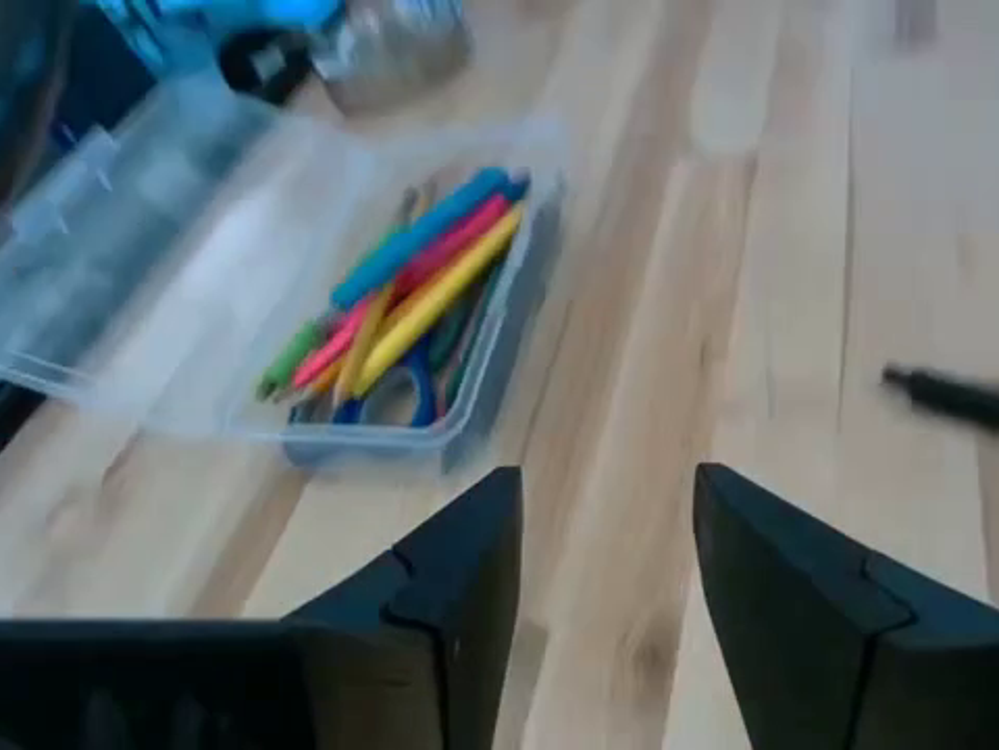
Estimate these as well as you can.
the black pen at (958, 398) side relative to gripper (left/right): Right
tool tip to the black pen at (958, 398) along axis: 120 millimetres
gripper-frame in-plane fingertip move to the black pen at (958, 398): Right by 131 millimetres; down by 29 millimetres
